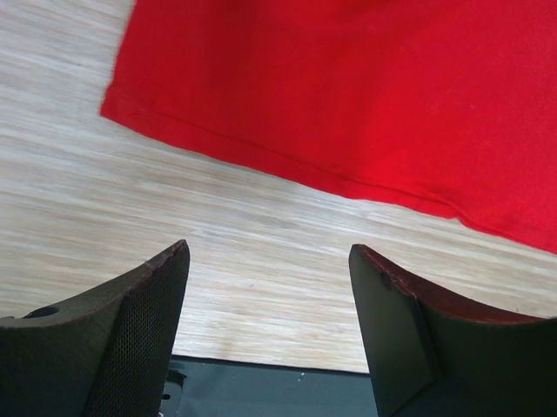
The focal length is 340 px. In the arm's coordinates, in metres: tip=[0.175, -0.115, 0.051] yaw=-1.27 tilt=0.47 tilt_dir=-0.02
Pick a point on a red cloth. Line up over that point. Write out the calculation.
Red cloth: pixel (416, 104)
Spot straight below the gripper: (259, 210)
Gap right in the picture ≈ 0.080 m
Gap up in the picture ≈ 0.057 m
Picture right, in the arm's axes = (cos(yaw), sin(yaw)) = (cos(-1.27), sin(-1.27)) = (0.296, -0.955)
Picture up, in the arm's axes = (-sin(yaw), cos(yaw)) = (0.955, 0.296)
Move = gap right * picture right + gap up * picture up = 0.080 * (0.296, -0.955) + 0.057 * (0.955, 0.296) = (0.078, -0.060) m
Target = tip + move = (0.175, -0.115) + (0.078, -0.060) = (0.253, -0.175) m
Length of the move = sqrt(0.078^2 + (-0.060)^2) = 0.098 m
Lined up before moving (within 0.02 m)? 0.098 >= 0.02, so no
